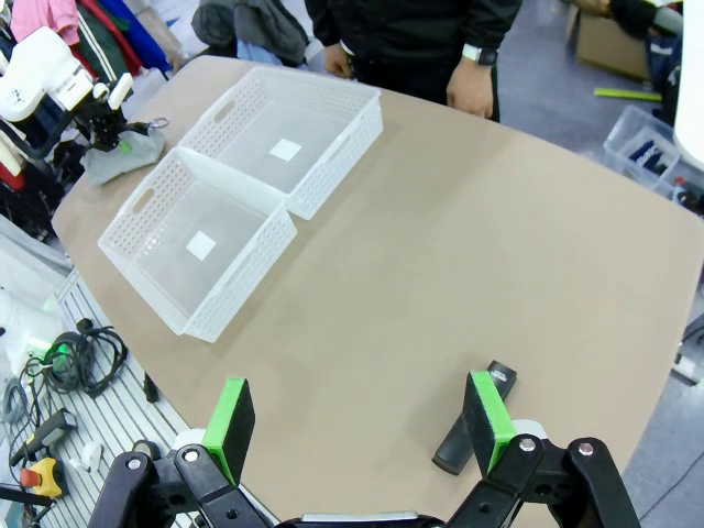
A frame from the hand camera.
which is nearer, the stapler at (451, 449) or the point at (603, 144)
the stapler at (451, 449)

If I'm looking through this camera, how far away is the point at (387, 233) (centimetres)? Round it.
51 centimetres

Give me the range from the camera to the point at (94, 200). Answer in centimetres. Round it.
77 centimetres

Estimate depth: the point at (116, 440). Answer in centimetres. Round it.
64 centimetres

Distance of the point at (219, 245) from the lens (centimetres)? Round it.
58 centimetres

